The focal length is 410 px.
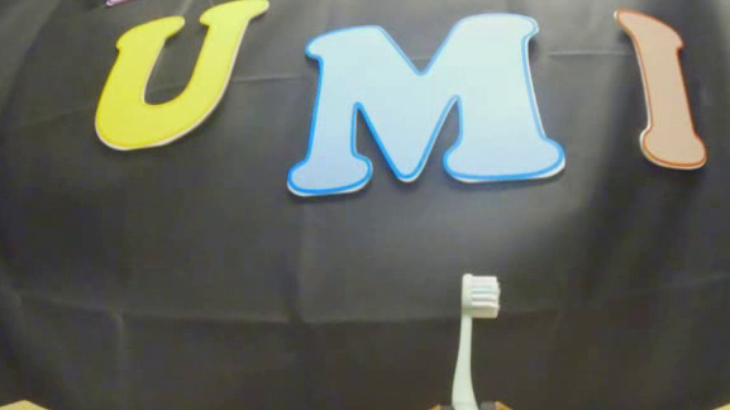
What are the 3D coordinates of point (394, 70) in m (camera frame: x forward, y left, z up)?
(0.637, -0.038, 0.253)

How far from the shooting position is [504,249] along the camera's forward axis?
546 mm

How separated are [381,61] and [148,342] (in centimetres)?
64.6

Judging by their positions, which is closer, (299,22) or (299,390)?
(299,390)

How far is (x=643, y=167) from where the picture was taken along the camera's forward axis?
0.542m

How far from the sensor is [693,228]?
19.78 inches

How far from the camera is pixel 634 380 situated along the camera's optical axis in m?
0.470

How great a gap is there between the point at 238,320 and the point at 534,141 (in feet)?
1.790

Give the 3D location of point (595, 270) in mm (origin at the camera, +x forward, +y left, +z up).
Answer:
(522, -339, -109)

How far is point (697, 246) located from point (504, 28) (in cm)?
55.8

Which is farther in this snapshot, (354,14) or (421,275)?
(354,14)

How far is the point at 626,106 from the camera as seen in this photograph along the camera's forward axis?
0.569 metres

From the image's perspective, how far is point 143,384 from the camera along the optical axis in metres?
0.544

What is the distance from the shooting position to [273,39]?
2.214 feet

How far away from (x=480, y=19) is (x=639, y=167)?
41.6 cm

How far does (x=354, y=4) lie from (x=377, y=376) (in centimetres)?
72.3

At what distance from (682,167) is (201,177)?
79.9cm

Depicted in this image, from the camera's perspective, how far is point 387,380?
0.524 meters

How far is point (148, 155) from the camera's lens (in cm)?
63.4

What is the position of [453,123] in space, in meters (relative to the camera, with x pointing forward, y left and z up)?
(0.604, -0.133, 0.145)

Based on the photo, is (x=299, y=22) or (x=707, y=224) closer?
(x=707, y=224)
